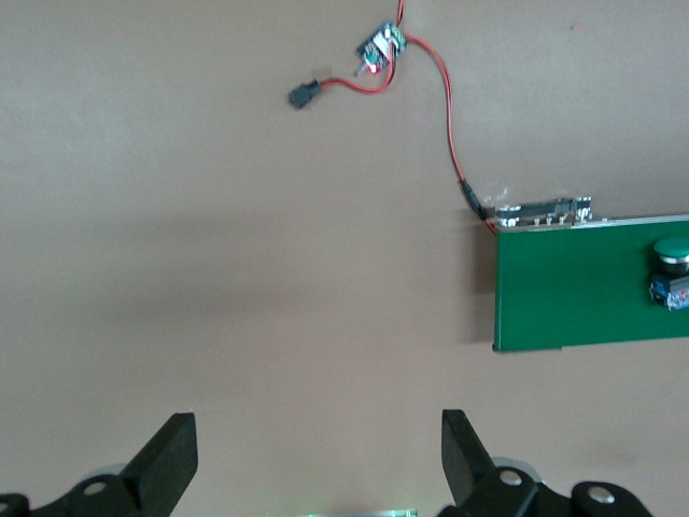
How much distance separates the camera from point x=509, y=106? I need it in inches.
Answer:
19.6 inches.
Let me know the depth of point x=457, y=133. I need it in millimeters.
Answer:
It's roughly 505 millimeters from the lens.
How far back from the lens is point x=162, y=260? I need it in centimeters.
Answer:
Estimated at 54.1 centimeters.
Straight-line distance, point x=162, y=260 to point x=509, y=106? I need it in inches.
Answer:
The distance is about 18.7 inches.
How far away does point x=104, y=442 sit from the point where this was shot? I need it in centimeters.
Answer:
Its depth is about 61.3 centimeters.
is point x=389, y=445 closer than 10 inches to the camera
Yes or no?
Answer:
No.
